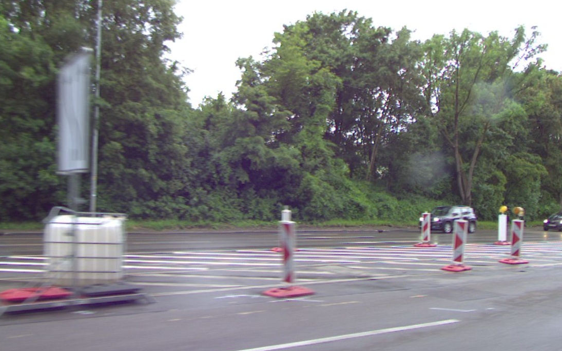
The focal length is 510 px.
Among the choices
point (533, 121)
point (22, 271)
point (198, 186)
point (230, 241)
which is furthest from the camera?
point (533, 121)

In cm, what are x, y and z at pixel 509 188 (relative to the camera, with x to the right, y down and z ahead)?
(1944, 111, 4559)

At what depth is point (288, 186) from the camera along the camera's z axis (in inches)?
1225

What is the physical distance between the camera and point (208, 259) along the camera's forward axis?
39.7 feet

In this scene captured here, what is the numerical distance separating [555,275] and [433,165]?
30159 mm

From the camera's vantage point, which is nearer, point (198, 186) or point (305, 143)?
point (198, 186)

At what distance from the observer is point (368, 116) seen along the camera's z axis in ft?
124

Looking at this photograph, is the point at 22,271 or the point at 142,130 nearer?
the point at 22,271

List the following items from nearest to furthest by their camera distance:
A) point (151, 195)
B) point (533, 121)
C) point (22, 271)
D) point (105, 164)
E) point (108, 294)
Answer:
point (108, 294)
point (22, 271)
point (105, 164)
point (151, 195)
point (533, 121)

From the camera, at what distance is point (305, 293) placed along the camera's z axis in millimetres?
8605

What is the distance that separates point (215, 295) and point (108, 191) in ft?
58.3

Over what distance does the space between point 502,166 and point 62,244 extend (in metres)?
43.5

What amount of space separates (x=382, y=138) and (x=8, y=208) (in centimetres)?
3199

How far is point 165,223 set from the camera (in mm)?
24676

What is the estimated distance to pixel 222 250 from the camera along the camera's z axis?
566 inches

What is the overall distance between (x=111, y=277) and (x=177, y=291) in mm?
1165

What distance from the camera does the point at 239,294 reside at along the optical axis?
8.30m

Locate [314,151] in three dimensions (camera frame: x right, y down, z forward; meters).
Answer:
(2.07, -1.44, 32.87)

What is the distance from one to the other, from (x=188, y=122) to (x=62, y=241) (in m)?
22.8

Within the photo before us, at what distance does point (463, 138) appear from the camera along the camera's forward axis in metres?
39.8

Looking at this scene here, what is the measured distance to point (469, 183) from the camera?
40396 millimetres

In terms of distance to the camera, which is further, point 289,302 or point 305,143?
point 305,143

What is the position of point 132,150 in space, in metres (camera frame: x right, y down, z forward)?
(-7.58, -1.25, 25.21)
